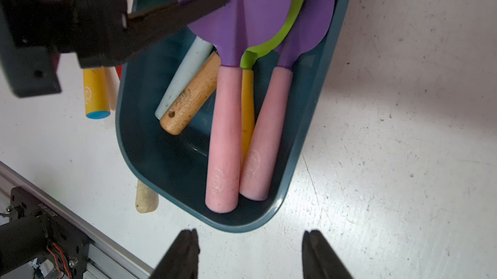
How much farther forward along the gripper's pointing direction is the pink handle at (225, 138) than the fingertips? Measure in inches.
3.5 inches

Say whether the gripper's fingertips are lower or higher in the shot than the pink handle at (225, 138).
lower

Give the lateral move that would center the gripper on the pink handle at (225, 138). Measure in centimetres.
2.4 centimetres left

